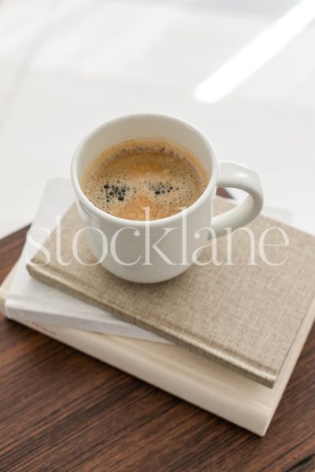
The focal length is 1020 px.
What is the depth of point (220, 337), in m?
0.64
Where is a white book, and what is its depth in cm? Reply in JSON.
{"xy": [52, 298], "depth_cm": 67.0}
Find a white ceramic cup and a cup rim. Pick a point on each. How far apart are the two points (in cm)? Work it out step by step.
White ceramic cup: pixel (168, 232), depth ≈ 59.6 cm
Cup rim: pixel (137, 222), depth ≈ 58.8 cm
Offset across the image ≈ 1.9 cm
Depth offset = 59.6 − 58.8 = 0.8 cm
Total distance = √(offset across the image² + depth offset²) = √(1.9² + 0.8²) = 2.1 cm
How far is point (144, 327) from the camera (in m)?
0.65
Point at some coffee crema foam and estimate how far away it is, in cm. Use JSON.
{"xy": [144, 179], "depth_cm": 65.5}
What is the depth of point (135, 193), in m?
0.64
